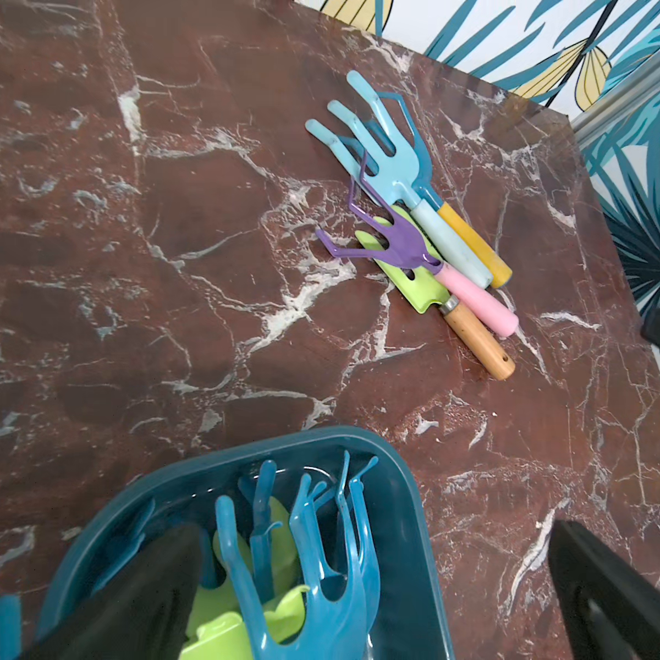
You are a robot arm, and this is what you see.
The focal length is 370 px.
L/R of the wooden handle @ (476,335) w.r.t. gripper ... Right
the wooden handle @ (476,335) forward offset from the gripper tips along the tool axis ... 0.237 metres
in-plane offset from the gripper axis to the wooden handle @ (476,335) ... Right 0.093 metres; down 0.070 metres
